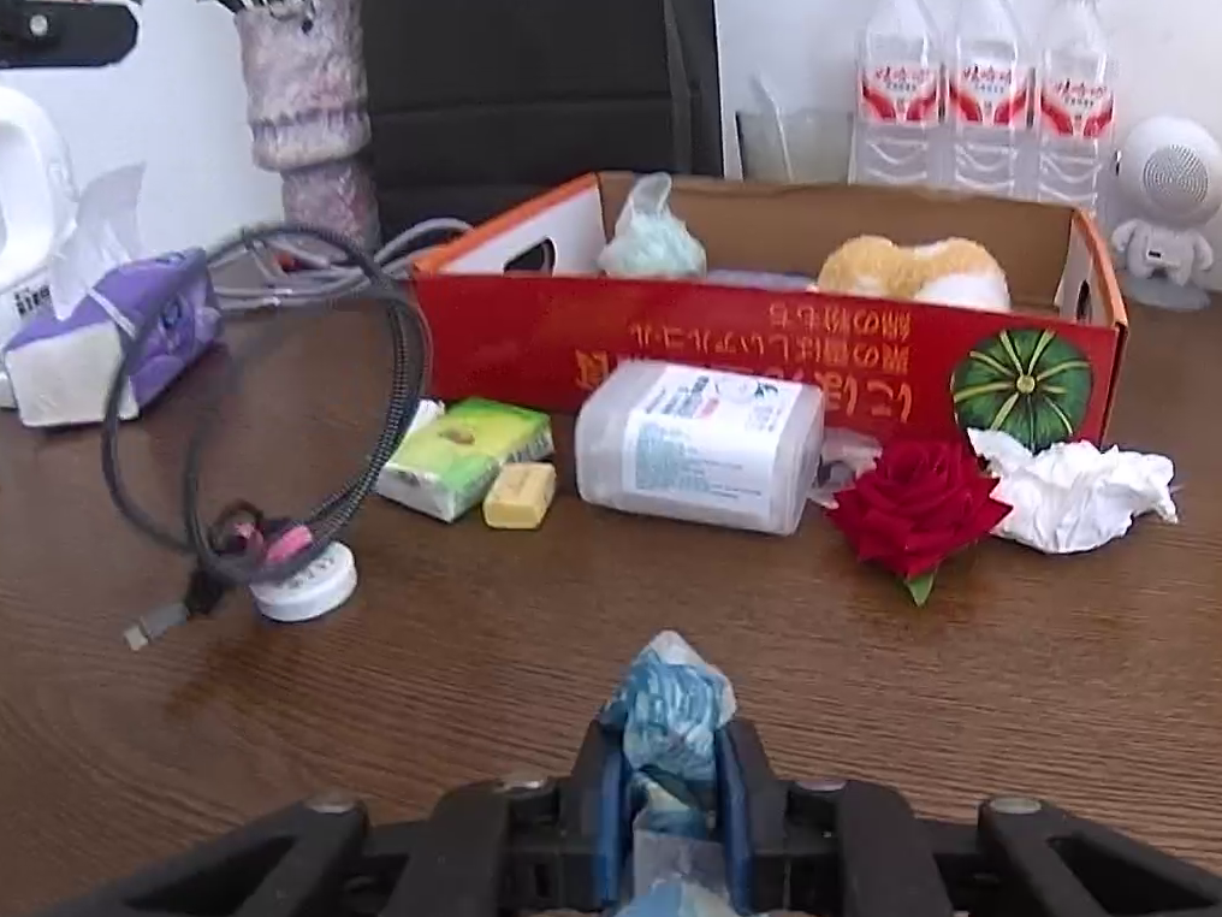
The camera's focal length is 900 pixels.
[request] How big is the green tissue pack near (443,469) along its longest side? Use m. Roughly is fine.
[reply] Roughly 0.07 metres.
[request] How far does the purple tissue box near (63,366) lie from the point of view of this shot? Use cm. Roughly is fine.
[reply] Approximately 44 centimetres.
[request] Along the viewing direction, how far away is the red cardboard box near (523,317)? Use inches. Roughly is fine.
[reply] 16 inches from the camera.
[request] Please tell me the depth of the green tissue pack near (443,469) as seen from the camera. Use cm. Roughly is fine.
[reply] I'd estimate 35 centimetres.
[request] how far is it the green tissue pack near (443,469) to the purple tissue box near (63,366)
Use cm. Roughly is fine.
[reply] Just about 30 centimetres.
